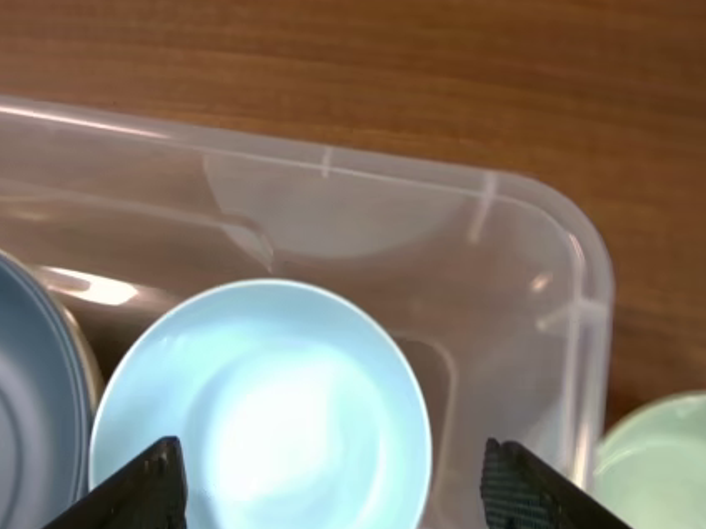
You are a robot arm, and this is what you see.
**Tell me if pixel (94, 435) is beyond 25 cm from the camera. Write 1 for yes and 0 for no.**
0

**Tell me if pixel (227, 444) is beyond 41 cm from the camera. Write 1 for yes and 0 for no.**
0

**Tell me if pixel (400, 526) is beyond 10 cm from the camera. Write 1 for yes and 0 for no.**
1

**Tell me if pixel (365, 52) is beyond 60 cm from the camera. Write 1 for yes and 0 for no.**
0

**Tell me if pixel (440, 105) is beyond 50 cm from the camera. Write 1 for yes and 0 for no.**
0

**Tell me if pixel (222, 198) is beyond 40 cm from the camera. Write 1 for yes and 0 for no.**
0

